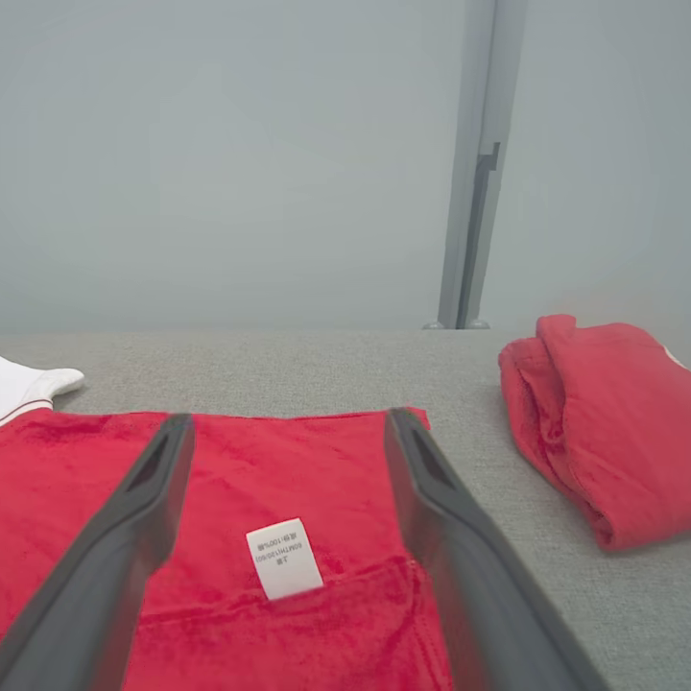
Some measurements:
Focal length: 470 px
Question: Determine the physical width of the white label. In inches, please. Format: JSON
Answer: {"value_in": 1}

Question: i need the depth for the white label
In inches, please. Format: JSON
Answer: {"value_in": 8}

